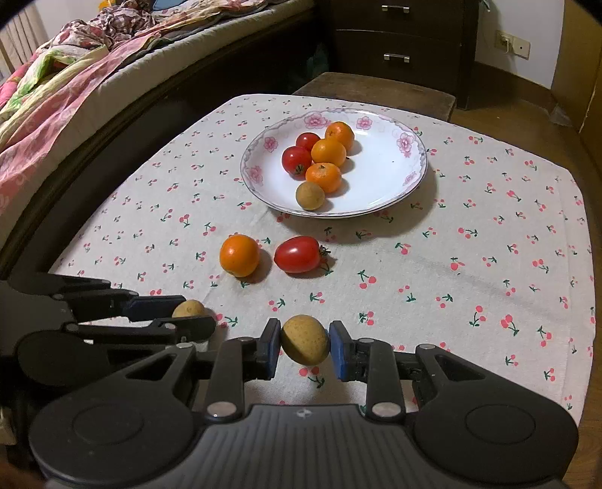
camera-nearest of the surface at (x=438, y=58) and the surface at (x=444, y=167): the surface at (x=444, y=167)
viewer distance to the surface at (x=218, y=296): 231 millimeters
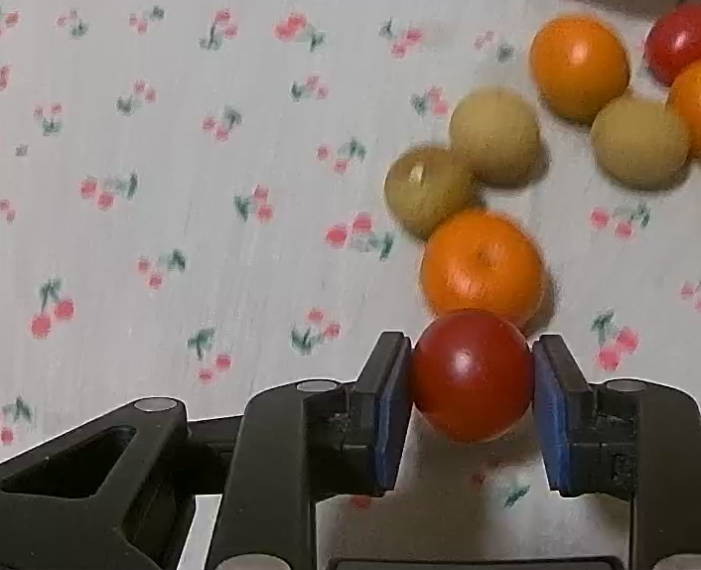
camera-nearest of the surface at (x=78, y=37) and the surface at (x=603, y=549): the surface at (x=603, y=549)
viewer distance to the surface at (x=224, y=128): 240 millimeters
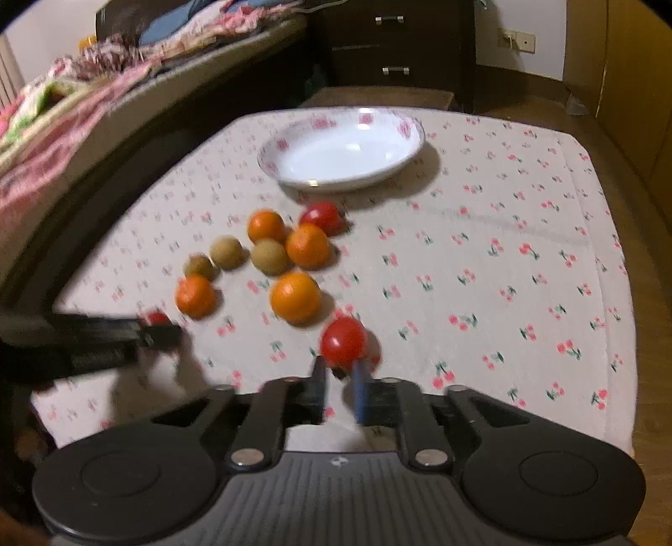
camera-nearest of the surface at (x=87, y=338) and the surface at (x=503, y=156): the surface at (x=87, y=338)
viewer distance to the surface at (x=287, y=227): 292 millimeters
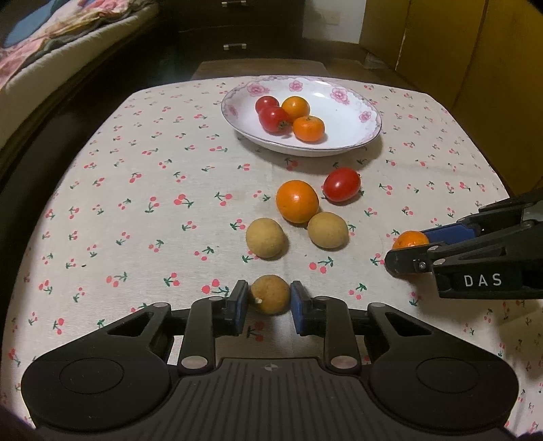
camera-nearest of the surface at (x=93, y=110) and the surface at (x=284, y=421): the surface at (x=284, y=421)
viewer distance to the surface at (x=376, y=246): 202 millimeters
